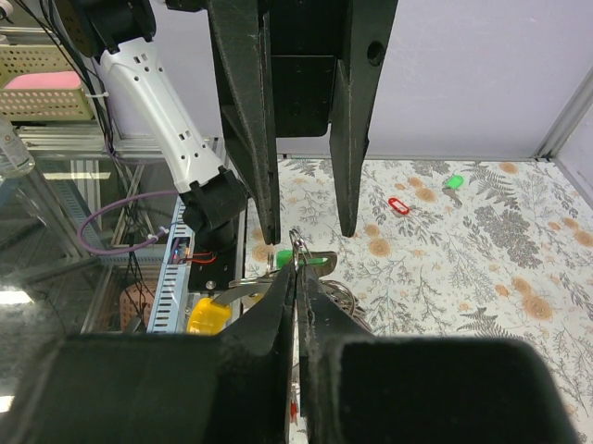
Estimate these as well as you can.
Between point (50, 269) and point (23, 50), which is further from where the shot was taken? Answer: Of point (23, 50) and point (50, 269), the more remote from the camera is point (23, 50).
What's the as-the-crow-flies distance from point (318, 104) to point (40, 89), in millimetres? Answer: The estimated distance from point (40, 89) to point (318, 104) is 848 millimeters.
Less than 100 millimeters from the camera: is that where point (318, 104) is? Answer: no
